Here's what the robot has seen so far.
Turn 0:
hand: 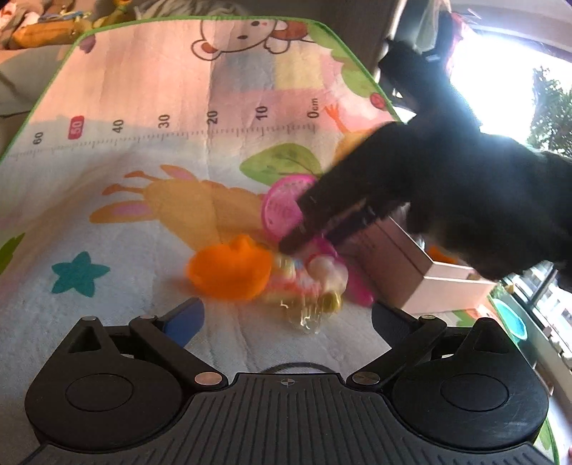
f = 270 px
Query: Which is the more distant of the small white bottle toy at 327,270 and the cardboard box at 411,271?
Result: My answer is the cardboard box.
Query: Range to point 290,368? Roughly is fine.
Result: Around 16cm.
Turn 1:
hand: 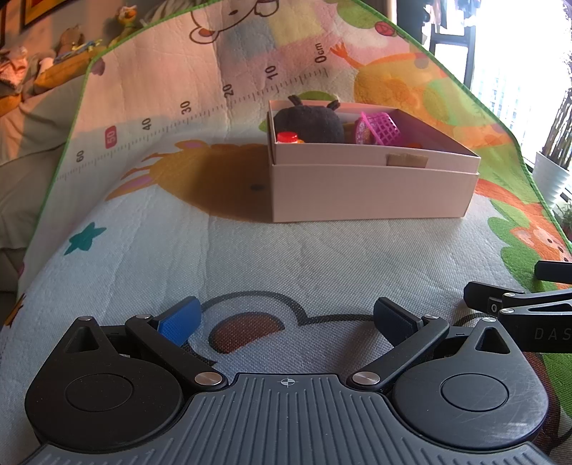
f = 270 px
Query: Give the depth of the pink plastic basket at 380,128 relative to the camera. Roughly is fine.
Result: Its depth is about 29cm.
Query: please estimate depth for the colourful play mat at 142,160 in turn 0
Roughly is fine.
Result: 33cm.
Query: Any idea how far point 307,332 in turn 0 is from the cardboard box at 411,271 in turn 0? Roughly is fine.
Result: I get 12cm.
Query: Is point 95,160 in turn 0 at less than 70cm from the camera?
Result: Yes
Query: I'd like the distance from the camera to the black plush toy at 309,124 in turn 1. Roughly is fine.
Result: I'd say 27cm.
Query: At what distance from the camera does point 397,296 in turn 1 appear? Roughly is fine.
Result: The depth is 16cm.
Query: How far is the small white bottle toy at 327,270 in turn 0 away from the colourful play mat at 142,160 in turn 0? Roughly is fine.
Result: About 30cm.
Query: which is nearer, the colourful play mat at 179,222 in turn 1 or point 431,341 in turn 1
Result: The nearer one is point 431,341 in turn 1.
